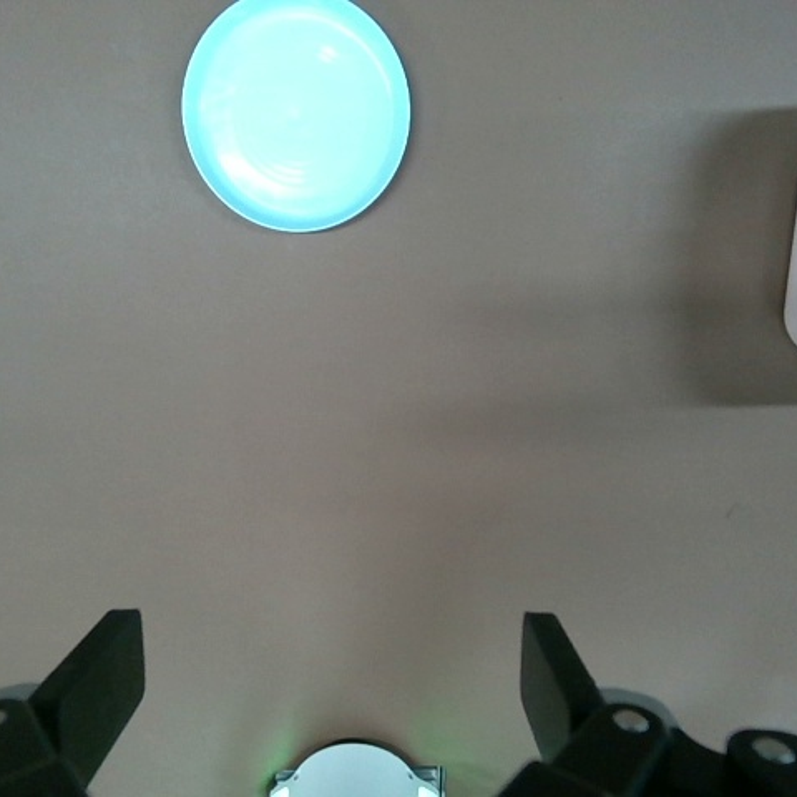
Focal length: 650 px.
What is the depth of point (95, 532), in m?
0.64
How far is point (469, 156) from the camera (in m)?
0.55
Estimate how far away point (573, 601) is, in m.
0.66
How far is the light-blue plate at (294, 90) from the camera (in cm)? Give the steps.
Actual size ≈ 18.6 cm
Edge pixels: (183, 116), (409, 116)
Size in the image = 409 - 183 = 226 px
Distance from the camera = focal length * actual size / size in the image = 650 * 18.6 / 226 = 53.5 cm
